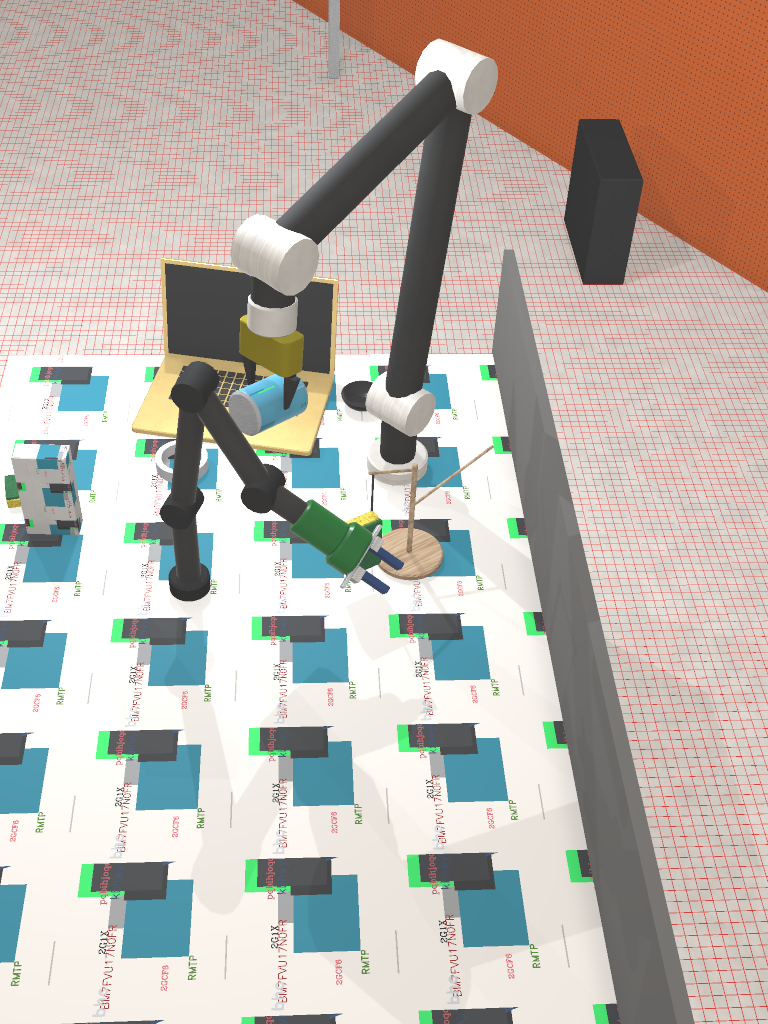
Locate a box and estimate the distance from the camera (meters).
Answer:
(47,489), 2.217 meters

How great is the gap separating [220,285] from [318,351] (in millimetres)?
235

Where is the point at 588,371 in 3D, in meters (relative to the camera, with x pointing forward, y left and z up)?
(3.833, -0.611, 0.420)

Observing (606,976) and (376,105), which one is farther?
(376,105)

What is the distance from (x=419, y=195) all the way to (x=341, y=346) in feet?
5.892

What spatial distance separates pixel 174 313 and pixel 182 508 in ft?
2.285

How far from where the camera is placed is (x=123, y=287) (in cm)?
406.0

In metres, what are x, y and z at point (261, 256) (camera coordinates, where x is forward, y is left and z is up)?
(1.833, 0.175, 0.365)

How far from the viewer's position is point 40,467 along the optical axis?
2182mm

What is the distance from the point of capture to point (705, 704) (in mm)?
2941

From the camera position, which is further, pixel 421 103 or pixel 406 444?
pixel 406 444

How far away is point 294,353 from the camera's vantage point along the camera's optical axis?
6.317ft

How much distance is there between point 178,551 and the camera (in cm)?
212.5

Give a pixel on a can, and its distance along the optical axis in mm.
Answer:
(265, 405), 1972 mm

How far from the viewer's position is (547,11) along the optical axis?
176.00 inches

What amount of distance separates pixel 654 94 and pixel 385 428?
7.861 ft

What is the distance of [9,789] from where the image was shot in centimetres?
190.7

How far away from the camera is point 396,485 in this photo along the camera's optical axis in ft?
7.923
